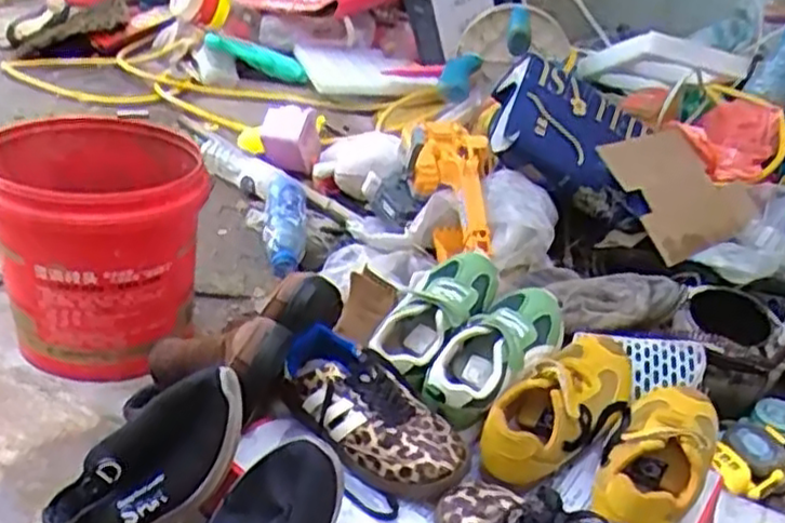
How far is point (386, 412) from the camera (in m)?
0.70
